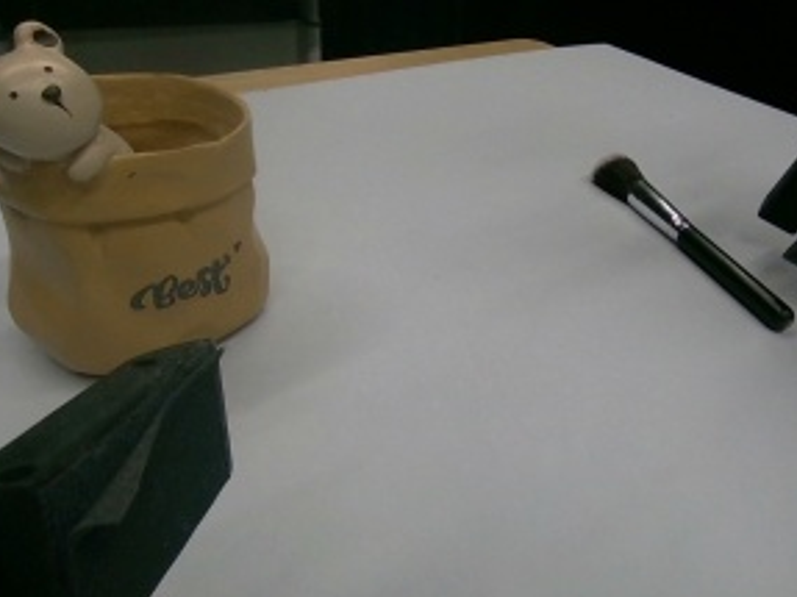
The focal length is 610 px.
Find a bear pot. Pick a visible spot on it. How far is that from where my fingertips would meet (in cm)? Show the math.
Where the fingertips would meet: at (510, 374), depth ≈ 11.4 cm
Bear pot: at (131, 237), depth ≈ 17.5 cm
Ahead = object depth - fingertip depth = 17.5 - 11.4 = 6.1 cm
Right of the fingertips ≈ -10.5 cm
Down from the fingertips ≈ -3.6 cm
Straight-line distance = sqrt(ahead^2 + right^2 + down^2) = sqrt(6.1^2 + (-10.5)^2 + (-3.6)^2) = 12.7 cm
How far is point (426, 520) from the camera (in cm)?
17.8
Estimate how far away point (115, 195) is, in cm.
16.6
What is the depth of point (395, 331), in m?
0.241
